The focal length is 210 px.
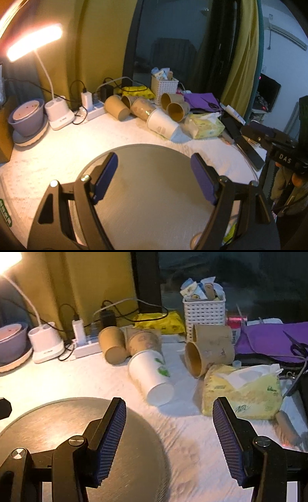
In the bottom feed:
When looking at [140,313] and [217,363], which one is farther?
[140,313]

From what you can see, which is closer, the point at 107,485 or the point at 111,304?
the point at 107,485

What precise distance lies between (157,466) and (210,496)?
79 millimetres

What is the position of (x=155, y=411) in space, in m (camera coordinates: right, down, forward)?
(0.003, 0.058, 0.342)

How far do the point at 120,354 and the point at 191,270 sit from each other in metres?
0.351

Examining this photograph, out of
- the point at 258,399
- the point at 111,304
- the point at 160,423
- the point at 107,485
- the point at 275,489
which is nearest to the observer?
the point at 275,489

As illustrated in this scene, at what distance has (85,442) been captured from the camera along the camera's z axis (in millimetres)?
81

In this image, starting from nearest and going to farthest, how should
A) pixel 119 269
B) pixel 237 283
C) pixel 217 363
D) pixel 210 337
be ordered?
pixel 217 363, pixel 210 337, pixel 119 269, pixel 237 283

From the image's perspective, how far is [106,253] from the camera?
436mm

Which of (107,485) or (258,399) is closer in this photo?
(107,485)

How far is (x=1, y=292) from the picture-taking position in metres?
0.490

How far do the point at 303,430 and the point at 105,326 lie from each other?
0.492 metres

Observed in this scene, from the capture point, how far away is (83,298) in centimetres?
51.4

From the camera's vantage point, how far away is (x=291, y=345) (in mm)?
377

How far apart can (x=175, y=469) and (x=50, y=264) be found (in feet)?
1.786

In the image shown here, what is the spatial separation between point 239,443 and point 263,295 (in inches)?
30.54

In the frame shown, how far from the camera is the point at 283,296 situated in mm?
681

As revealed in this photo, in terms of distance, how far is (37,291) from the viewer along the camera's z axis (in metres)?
0.467

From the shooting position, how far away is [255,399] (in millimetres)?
267

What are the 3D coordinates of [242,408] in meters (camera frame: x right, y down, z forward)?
(0.127, 0.049, 0.278)

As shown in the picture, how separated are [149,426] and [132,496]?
119mm

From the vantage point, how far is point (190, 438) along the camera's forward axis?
288mm

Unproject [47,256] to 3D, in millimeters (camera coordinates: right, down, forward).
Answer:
(-287, -301, 418)
